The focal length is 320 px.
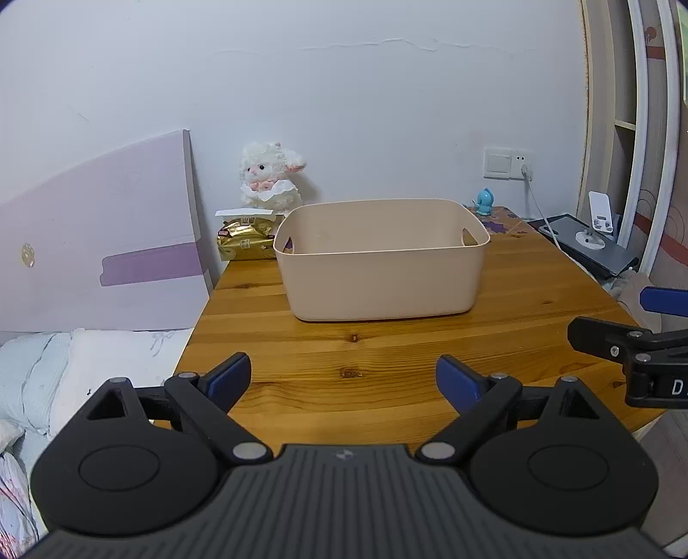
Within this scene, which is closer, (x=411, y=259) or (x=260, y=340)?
(x=411, y=259)

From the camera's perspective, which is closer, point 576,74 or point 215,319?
point 215,319

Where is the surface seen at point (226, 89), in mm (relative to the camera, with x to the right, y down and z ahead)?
(-296, -475, 659)

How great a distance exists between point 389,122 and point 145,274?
0.777m

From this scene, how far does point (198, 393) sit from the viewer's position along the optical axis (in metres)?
0.083

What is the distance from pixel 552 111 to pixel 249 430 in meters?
1.058

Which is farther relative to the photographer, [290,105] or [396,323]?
[290,105]

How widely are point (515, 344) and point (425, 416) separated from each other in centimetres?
17.4

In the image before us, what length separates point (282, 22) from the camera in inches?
22.83

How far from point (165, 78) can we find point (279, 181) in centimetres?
44.7

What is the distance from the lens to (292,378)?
37.6 centimetres

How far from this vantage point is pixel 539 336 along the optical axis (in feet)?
1.290

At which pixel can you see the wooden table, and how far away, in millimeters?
(387,361), 389 millimeters

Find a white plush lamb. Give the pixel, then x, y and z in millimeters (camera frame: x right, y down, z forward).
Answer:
(271, 181), at (-167, -223, 692)

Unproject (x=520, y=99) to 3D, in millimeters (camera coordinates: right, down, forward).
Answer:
(489, -504, 700)

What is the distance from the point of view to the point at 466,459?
0.060m

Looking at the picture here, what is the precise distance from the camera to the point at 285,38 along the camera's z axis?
60.5 cm

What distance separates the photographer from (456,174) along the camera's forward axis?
815 millimetres

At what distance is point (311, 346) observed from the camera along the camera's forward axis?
0.422 metres
